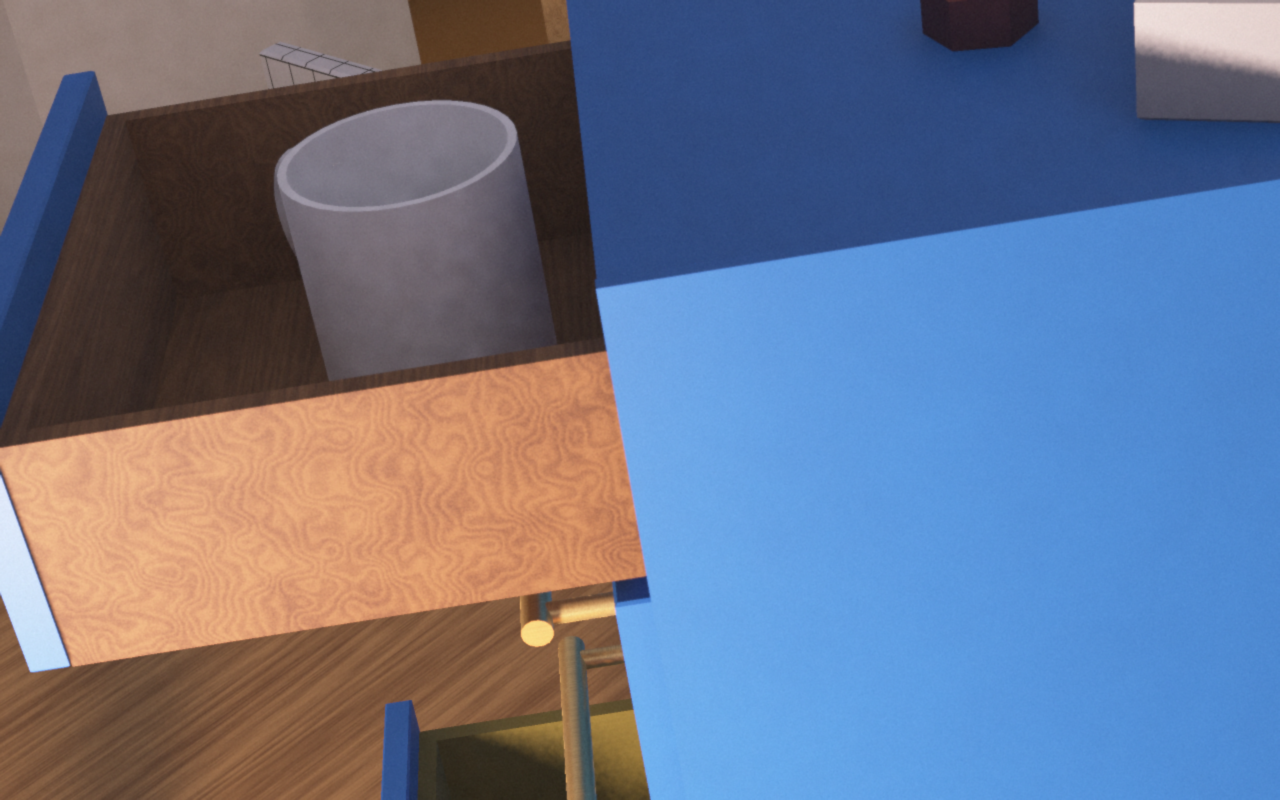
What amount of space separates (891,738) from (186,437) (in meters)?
0.24

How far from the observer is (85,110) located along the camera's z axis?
777 mm

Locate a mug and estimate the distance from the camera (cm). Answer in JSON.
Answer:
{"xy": [417, 251], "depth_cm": 69.1}

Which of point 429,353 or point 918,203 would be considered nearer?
point 918,203

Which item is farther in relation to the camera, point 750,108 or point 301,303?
point 301,303

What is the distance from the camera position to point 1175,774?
2.280ft

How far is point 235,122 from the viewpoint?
0.80 meters

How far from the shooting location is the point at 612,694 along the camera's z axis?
1272 millimetres

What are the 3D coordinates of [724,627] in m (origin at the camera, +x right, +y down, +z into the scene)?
(0.025, 0.068, 0.651)

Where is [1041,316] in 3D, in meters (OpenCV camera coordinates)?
(0.112, -0.023, 0.602)

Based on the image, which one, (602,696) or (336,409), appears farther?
(602,696)

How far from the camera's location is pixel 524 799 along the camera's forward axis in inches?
38.87

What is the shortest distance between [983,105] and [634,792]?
0.45 meters

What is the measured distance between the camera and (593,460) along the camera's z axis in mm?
629

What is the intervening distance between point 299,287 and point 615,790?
29.5cm

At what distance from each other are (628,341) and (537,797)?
1.443ft

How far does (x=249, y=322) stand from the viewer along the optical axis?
0.82m

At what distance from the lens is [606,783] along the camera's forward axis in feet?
3.23
